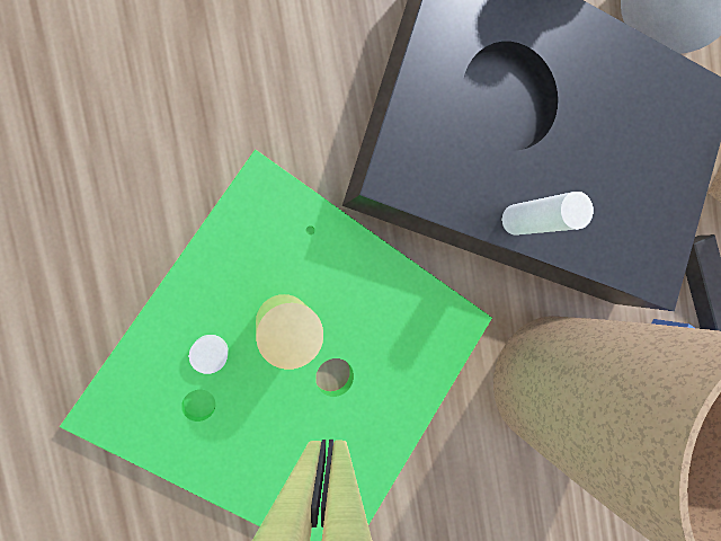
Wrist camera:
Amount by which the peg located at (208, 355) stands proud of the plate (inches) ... 0.3
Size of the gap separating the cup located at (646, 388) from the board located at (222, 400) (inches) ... 0.8
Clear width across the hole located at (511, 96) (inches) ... 2.1
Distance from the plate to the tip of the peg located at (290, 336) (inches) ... 1.7
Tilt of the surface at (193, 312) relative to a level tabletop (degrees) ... 0
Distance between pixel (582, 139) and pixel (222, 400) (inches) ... 8.7
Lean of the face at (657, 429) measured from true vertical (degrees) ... 1
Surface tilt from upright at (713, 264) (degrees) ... 90
